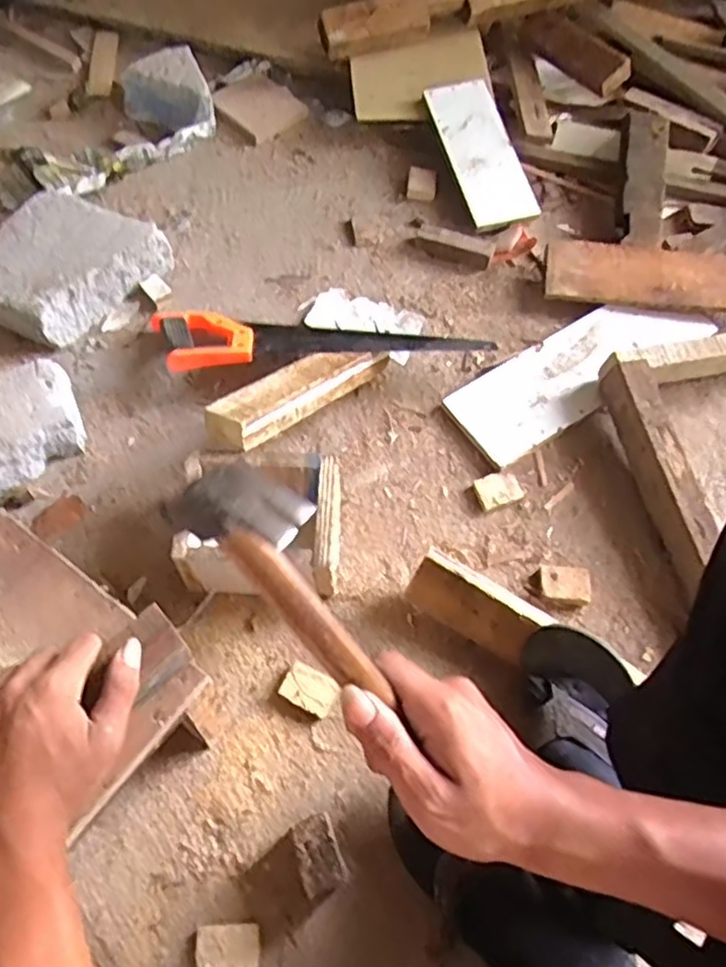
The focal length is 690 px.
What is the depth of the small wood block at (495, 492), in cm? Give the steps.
Endpoints: (476, 498), (518, 481)
Real size ~ 5.5 cm
Size in pixels = sqrt((518 - 476)**2 + (498 - 481)**2) = 45 px
Distance from the camera = focal length * real size / size in pixels = 690 * 5.5 / 45 = 84.3 cm
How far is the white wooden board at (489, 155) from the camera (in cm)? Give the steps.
Endpoints: (451, 84), (509, 225)
Real size ~ 23.4 cm
Size in pixels = sqrt((509 - 451)**2 + (225 - 84)**2) = 152 px
Distance from the camera = focal length * real size / size in pixels = 690 * 23.4 / 152 = 106.2 cm
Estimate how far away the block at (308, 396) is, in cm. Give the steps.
Endpoints: (209, 444), (388, 355)
Real size ~ 23.1 cm
Size in pixels = sqrt((388 - 209)**2 + (444 - 355)**2) = 200 px
Distance from the camera = focal length * real size / size in pixels = 690 * 23.1 / 200 = 79.7 cm
